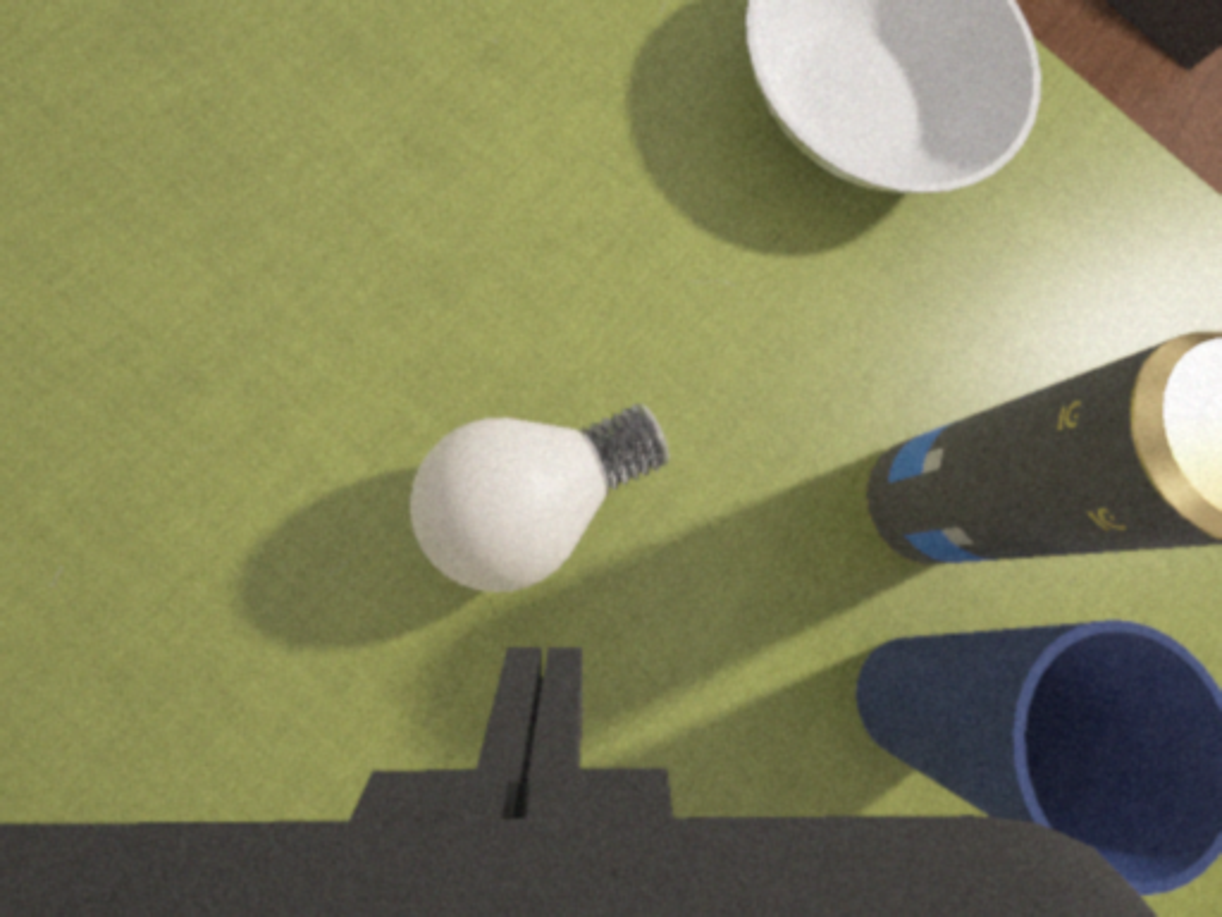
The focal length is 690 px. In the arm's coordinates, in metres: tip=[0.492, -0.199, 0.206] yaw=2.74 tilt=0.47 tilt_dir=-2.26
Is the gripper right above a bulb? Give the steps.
Bulb: at (523, 493)
Where the gripper would land: (522, 631)
Gap right in the image ≈ -0.001 m
Gap up in the image ≈ 0.044 m
Image right, in the arm's axes = (cos(yaw), sin(yaw)) = (cos(2.74), sin(2.74)) = (-0.920, 0.391)
Image up, in the arm's axes = (-sin(yaw), cos(yaw)) = (-0.391, -0.920)
Move = gap right × image right + gap up × image up = -0.001 × (-0.920, 0.391) + 0.044 × (-0.391, -0.920) = (-0.016, -0.041) m
New position = tip + move = (0.492, -0.199) + (-0.016, -0.041) = (0.476, -0.240) m
Length of the move = √((-0.016)² + (-0.041)²) = 0.044 m
Lined up (within 0.02 m)? 0.044 ≥ 0.02, so no
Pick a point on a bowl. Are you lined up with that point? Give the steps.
Bowl: at (898, 87)
Where the gripper would land: (522, 631)
Gap right in the image ≈ 0.172 m
Gap up in the image ≈ 0.249 m
Image right, in the arm's axes = (cos(yaw), sin(yaw)) = (cos(2.74), sin(2.74)) = (-0.920, 0.391)
Image up, in the arm's axes = (-sin(yaw), cos(yaw)) = (-0.391, -0.920)
Move = gap right × image right + gap up × image up = 0.172 × (-0.920, 0.391) + 0.249 × (-0.391, -0.920) = (-0.256, -0.162) m
New position = tip + move = (0.492, -0.199) + (-0.256, -0.162) = (0.236, -0.361) m
Length of the move = √((-0.256)² + (-0.162)²) = 0.303 m
Lined up (within 0.02 m)? 0.303 ≥ 0.02, so no
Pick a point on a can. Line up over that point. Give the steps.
Can: at (1068, 466)
Where the gripper would land: (522, 631)
Gap right in the image ≈ 0.140 m
Gap up in the image ≈ 0.046 m
Image right, in the arm's axes = (cos(yaw), sin(yaw)) = (cos(2.74), sin(2.74)) = (-0.920, 0.391)
Image up, in the arm's axes = (-sin(yaw), cos(yaw)) = (-0.391, -0.920)
Move = gap right × image right + gap up × image up = 0.140 × (-0.920, 0.391) + 0.046 × (-0.391, -0.920) = (-0.147, 0.012) m
New position = tip + move = (0.492, -0.199) + (-0.147, 0.012) = (0.345, -0.187) m
Length of the move = √((-0.147)² + 0.012²) = 0.147 m
Already lined up (within 0.02 m)? 0.147 ≥ 0.02, so no
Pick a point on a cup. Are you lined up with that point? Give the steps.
Cup: at (1084, 736)
Where the gripper would land: (522, 631)
Gap right in the image ≈ 0.181 m
Gap up in the image ≈ -0.033 m
Image right, in the arm's axes = (cos(yaw), sin(yaw)) = (cos(2.74), sin(2.74)) = (-0.920, 0.391)
Image up, in the arm's axes = (-sin(yaw), cos(yaw)) = (-0.391, -0.920)
Move = gap right × image right + gap up × image up = 0.181 × (-0.920, 0.391) + (-0.033) × (-0.391, -0.920) = (-0.154, 0.101) m
New position = tip + move = (0.492, -0.199) + (-0.154, 0.101) = (0.338, -0.098) m
Length of the move = √((-0.154)² + 0.101²) = 0.184 m
Lined up (within 0.02 m)? 0.184 ≥ 0.02, so no
